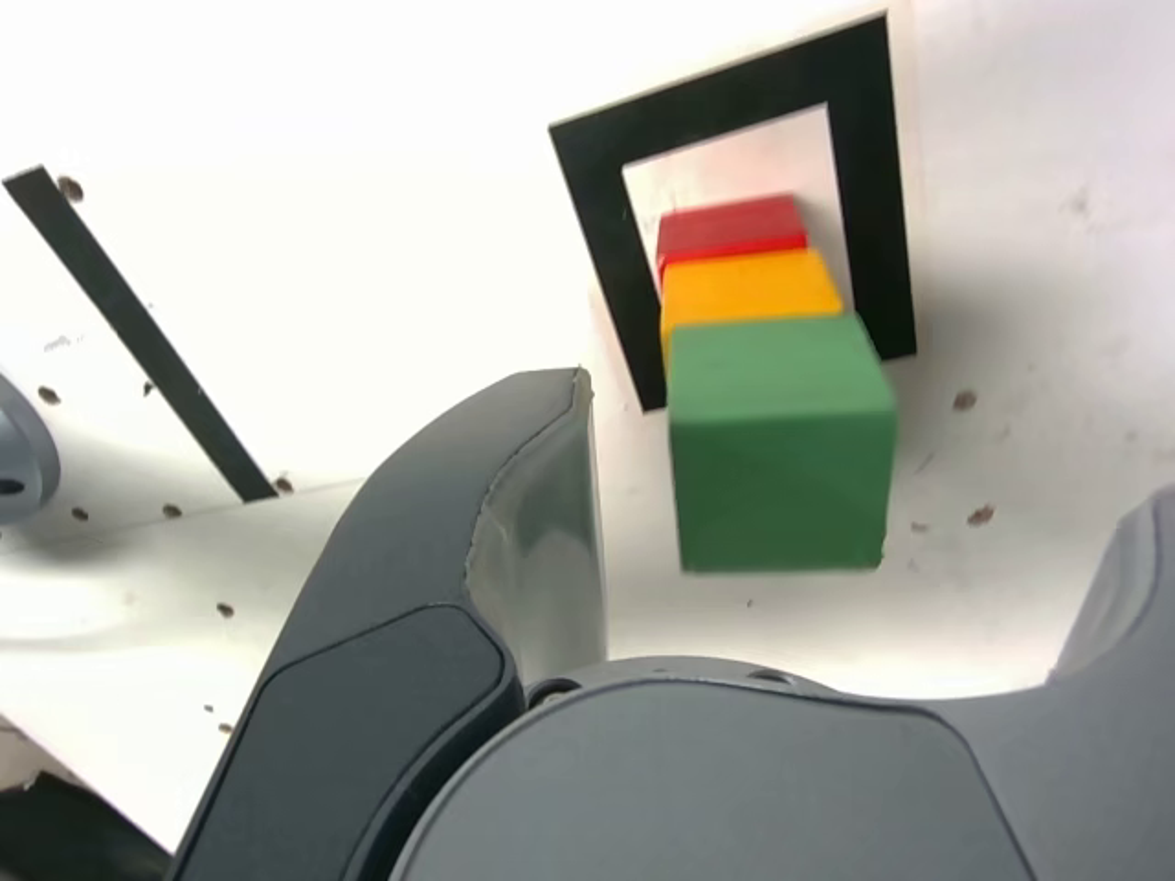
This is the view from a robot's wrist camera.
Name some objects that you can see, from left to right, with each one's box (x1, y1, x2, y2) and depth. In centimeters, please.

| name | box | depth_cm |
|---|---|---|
| red cube | [657, 195, 808, 275] | 19.8 |
| yellow cube | [661, 248, 843, 367] | 17.2 |

